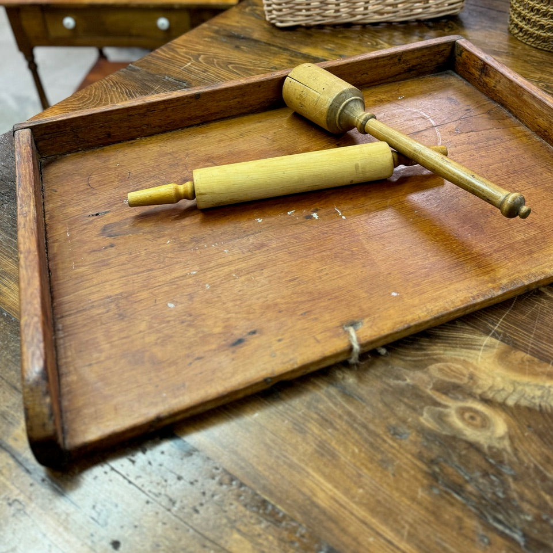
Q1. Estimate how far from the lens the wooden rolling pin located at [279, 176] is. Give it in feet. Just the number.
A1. 3.8

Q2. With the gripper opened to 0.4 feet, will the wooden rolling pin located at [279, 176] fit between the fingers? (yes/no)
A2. yes

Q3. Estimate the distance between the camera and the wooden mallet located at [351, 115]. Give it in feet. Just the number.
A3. 4.1

